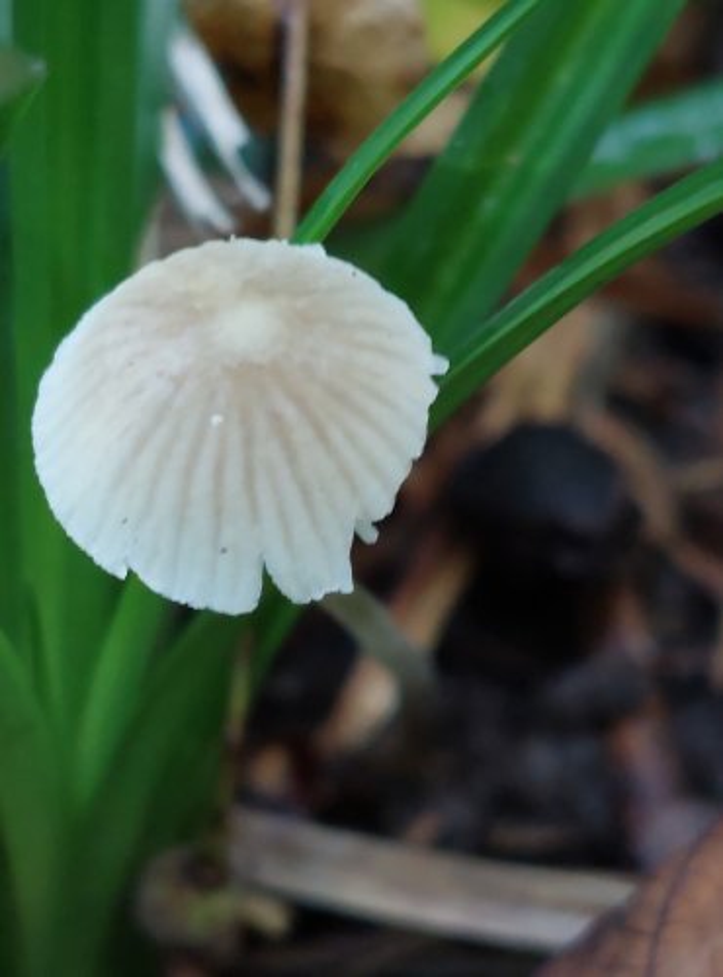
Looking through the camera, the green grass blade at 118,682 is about 14.6 cm away.
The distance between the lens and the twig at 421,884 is 16.7 cm.
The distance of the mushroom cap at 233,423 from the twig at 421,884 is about 5.6 cm.
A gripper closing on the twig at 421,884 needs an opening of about 0.6 cm.
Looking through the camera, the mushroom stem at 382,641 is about 16.2 cm away.
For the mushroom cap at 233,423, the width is 2.1 cm.
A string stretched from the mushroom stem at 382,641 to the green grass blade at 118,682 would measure 2.3 cm.
